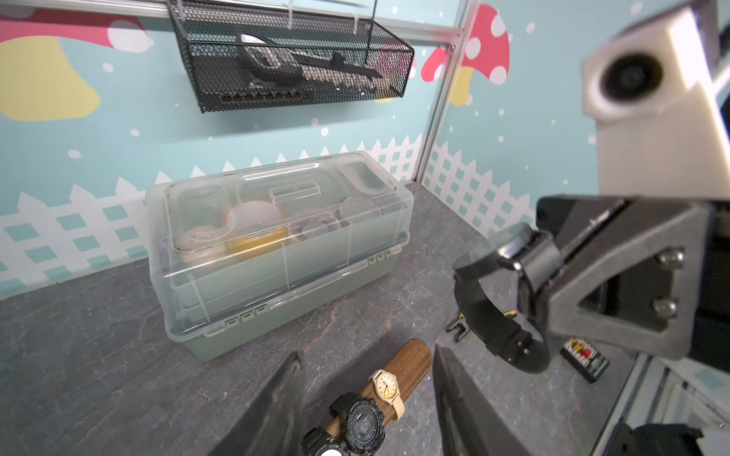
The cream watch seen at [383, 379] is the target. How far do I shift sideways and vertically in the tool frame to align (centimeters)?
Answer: right: 2.1 cm and down: 25.1 cm
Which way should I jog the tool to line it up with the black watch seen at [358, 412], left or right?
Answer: left
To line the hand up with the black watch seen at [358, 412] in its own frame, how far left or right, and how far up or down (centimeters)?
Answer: left: 1.2 cm and down: 24.9 cm
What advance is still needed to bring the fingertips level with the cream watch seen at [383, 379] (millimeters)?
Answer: 159 mm
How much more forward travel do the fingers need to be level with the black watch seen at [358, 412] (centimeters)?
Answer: 11.8 cm
